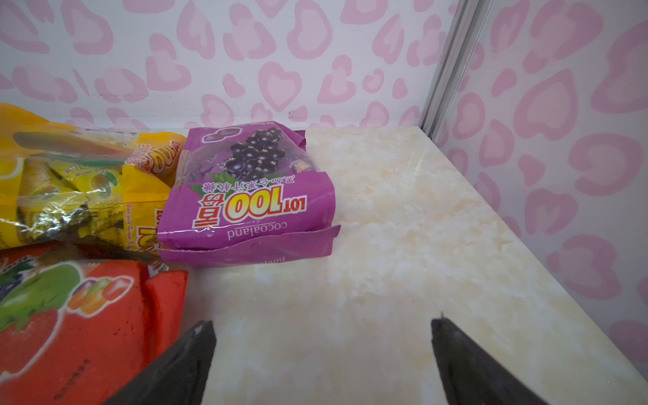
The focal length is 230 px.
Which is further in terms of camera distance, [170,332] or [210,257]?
[210,257]

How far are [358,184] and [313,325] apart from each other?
18.1cm

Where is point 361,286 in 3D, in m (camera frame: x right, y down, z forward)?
(0.035, 0.070, 0.205)

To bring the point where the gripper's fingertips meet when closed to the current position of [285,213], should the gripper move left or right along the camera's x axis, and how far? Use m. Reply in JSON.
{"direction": "left", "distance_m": 0.027}

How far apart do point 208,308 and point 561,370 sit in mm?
273

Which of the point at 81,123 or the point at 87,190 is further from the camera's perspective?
the point at 81,123

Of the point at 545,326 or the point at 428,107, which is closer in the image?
the point at 545,326

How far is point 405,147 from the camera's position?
0.383 m

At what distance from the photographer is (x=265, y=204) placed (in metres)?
0.173

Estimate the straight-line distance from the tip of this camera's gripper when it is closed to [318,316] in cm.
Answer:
9.7

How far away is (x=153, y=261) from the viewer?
0.186 meters

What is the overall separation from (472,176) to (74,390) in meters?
0.486

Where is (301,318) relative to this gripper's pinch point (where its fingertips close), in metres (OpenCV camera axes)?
(-0.016, 0.037, 0.088)

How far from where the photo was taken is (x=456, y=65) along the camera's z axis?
38.9cm

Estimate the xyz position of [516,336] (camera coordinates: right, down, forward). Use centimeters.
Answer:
(15.8, 10.1, 18.3)

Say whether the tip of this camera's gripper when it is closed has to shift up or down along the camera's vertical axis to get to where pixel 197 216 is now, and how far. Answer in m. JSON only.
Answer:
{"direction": "up", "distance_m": 0.041}

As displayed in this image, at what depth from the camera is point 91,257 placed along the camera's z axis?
167 mm

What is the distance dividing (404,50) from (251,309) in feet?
1.415

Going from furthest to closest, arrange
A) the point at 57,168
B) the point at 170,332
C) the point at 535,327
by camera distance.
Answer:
the point at 535,327 → the point at 57,168 → the point at 170,332

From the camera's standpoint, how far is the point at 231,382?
0.152 meters

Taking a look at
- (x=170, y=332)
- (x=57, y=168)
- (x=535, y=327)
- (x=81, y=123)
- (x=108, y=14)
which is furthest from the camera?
(x=81, y=123)

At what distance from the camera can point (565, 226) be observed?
264mm

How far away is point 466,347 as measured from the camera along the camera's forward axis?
7.5cm

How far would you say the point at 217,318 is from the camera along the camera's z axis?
179 millimetres

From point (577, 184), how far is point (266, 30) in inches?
17.42

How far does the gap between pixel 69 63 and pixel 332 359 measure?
51.7 centimetres

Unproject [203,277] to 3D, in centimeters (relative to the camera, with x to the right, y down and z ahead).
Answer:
(-10.6, 6.2, 20.2)
